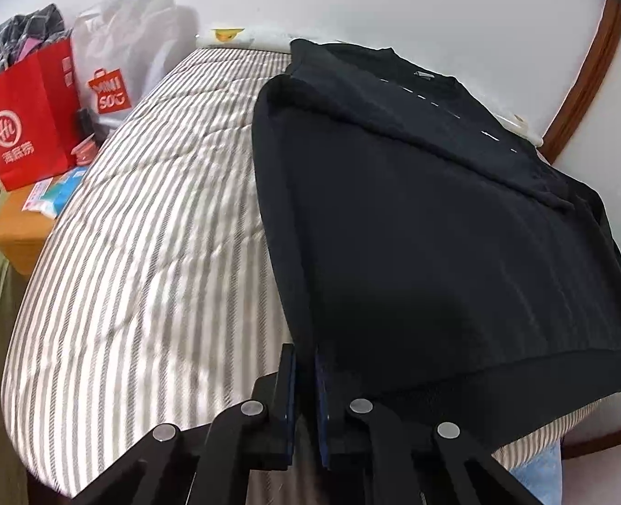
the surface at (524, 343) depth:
15.0 centimetres
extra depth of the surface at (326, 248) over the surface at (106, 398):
7.0 centimetres
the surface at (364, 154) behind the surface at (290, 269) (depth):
9.0 centimetres
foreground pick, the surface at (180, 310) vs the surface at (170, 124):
The surface at (180, 310)
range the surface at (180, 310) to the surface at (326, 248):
8.6 centimetres
